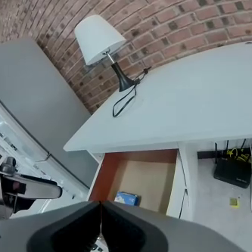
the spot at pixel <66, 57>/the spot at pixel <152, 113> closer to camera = the spot at pixel <152, 113>
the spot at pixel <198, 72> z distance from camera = 0.31 metres
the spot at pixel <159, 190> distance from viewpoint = 0.34 metres
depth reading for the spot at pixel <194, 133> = 0.15 metres
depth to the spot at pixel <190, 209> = 0.41 metres
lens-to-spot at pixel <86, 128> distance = 0.39 metres
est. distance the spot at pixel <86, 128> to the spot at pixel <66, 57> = 0.73 metres
